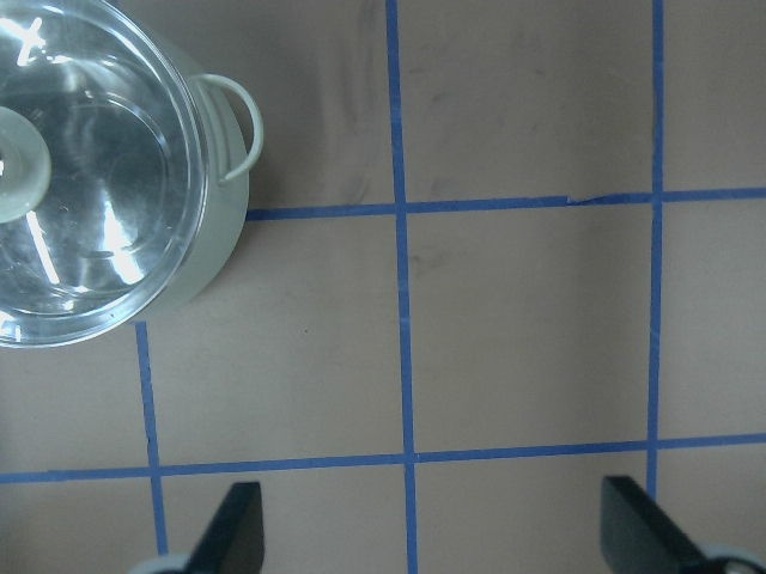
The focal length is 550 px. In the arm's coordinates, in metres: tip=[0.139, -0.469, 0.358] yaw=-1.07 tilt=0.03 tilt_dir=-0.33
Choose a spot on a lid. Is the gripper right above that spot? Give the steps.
Lid: pixel (104, 156)
Spot straight below the gripper: (392, 320)
Offset right in the image: about -0.234 m
Offset up in the image: about 0.147 m
Image right, in the arm's axes = (cos(yaw), sin(yaw)) = (cos(-1.07), sin(-1.07)) = (0.480, -0.877)
Image up, in the arm's axes = (-sin(yaw), cos(yaw)) = (0.877, 0.480)
Move = offset right * image right + offset up * image up = -0.234 * (0.480, -0.877) + 0.147 * (0.877, 0.480) = (0.017, 0.276) m
New position = tip + move = (0.139, -0.469) + (0.017, 0.276) = (0.156, -0.193) m
Distance to move = sqrt(0.017^2 + 0.276^2) = 0.277 m
Lined up (within 0.02 m)? 0.277 >= 0.02, so no
